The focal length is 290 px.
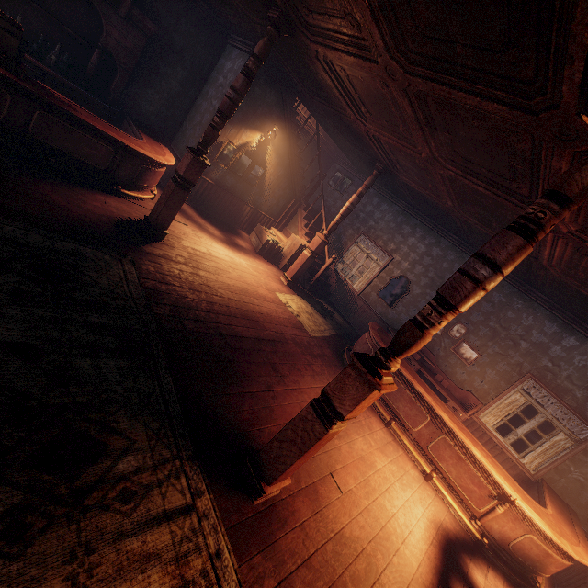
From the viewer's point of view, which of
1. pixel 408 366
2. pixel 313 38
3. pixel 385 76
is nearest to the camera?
pixel 385 76

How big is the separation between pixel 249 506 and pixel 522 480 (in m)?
6.94

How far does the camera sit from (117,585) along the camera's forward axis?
1701 mm

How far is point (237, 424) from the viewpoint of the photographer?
3250 mm

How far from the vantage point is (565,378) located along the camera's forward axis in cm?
636

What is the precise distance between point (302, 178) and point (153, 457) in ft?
29.1

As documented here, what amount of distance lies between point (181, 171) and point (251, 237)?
4588mm

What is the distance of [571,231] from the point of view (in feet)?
11.4

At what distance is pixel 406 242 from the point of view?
358 inches

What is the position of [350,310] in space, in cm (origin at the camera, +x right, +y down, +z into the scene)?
(187, 53, 975)

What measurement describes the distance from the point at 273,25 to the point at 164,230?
3.59 meters

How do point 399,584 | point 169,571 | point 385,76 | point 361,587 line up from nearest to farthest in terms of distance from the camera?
point 169,571 < point 361,587 < point 399,584 < point 385,76

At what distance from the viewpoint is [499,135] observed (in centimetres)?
293

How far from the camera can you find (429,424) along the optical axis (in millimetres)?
5238

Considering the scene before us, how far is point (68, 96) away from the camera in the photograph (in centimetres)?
590

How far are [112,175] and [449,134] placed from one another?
557 centimetres

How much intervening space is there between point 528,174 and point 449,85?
1.27m

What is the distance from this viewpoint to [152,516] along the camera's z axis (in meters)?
2.06

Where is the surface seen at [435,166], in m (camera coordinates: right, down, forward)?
(2.34, -2.12, 4.89)

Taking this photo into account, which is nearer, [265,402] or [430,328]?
[430,328]

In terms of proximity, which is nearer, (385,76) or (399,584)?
(399,584)

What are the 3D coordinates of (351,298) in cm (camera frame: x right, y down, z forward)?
(192, 14, 981)

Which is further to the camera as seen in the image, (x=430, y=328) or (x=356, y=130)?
(x=356, y=130)
